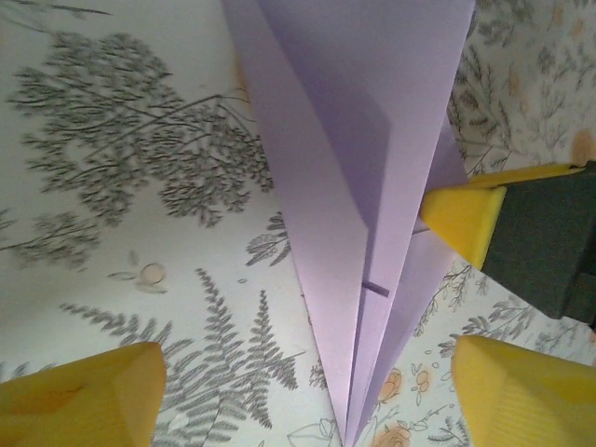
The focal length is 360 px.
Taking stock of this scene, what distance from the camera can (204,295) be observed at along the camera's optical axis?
136 millimetres

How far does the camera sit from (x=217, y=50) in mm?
130

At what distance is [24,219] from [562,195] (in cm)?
17.7

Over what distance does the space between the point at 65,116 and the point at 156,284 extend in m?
0.060

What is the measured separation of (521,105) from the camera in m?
0.230

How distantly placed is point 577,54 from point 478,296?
0.633 ft

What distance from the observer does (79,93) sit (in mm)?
110

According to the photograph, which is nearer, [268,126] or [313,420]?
[268,126]

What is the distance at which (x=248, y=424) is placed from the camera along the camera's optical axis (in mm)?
151

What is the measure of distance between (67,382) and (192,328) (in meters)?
0.064

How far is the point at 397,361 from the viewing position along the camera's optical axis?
19.1cm

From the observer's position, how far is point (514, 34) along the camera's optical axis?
219mm

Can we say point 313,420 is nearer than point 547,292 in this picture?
No

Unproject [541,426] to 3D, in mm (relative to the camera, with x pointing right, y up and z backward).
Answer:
(40, -34, -61)

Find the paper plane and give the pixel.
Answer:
[372, 140]

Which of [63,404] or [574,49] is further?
[574,49]

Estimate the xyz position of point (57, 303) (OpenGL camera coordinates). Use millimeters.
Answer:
(-76, -25, -112)

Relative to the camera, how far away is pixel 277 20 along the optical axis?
0.418 feet
